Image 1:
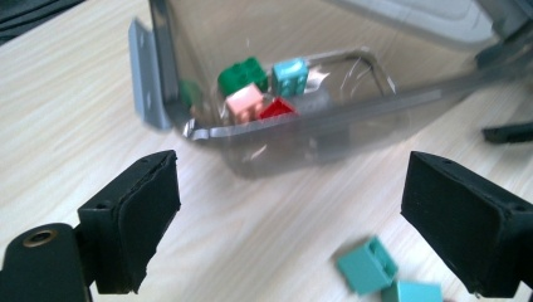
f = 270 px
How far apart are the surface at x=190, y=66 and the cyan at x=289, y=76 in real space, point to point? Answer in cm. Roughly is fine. Approx. 10 cm.
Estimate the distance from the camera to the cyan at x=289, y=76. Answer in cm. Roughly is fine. Approx. 27 cm.
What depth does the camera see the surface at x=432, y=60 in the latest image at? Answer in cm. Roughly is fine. Approx. 32 cm.
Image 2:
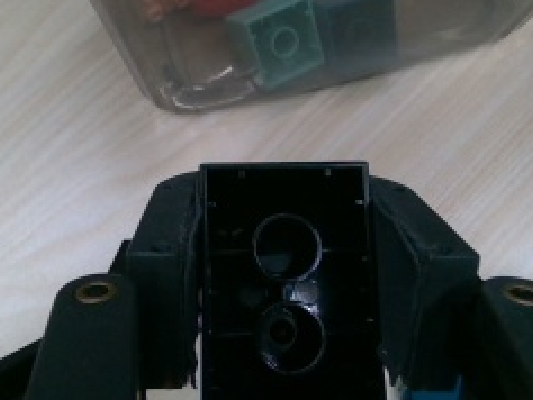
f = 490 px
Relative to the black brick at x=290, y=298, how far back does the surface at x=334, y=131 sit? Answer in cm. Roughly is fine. Approx. 14 cm.
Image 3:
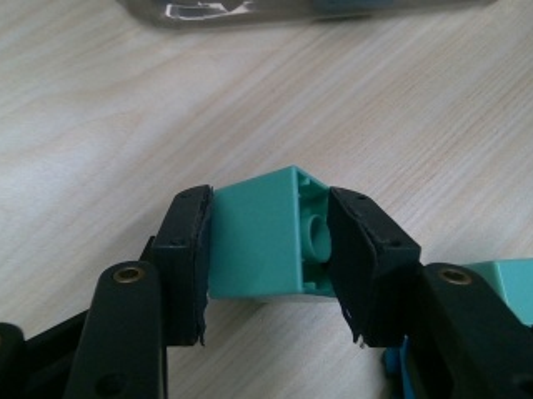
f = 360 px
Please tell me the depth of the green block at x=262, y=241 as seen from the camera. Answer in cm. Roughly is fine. Approx. 9 cm.
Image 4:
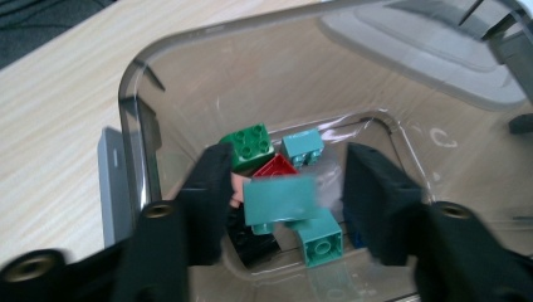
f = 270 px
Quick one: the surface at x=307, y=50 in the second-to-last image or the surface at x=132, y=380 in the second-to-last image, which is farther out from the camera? The surface at x=307, y=50 in the second-to-last image.
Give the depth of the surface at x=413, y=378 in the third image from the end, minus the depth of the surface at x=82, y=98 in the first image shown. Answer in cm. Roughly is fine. -22 cm.
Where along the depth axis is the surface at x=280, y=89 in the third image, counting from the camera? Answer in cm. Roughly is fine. Approx. 15 cm.
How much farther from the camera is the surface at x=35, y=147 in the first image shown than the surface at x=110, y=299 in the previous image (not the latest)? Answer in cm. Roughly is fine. 22 cm.
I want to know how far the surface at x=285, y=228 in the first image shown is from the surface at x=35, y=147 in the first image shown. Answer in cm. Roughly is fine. Approx. 27 cm.
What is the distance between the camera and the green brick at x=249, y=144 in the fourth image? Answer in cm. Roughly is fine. Approx. 24 cm.
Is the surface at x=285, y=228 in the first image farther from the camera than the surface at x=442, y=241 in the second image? Yep.
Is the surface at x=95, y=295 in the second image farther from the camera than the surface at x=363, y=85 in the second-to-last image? Nope.
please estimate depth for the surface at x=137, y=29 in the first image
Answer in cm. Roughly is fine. Approx. 19 cm.
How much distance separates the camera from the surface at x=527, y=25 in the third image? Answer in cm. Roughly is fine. Approx. 19 cm.
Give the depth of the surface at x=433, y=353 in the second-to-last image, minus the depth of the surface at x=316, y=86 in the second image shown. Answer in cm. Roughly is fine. -16 cm.
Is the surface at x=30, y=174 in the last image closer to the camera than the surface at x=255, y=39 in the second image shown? Nope.
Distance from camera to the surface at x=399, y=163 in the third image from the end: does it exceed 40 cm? Nope.
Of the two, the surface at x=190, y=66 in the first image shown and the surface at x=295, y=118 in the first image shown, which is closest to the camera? The surface at x=295, y=118 in the first image shown.
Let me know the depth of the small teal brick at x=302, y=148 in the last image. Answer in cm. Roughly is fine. Approx. 23 cm.
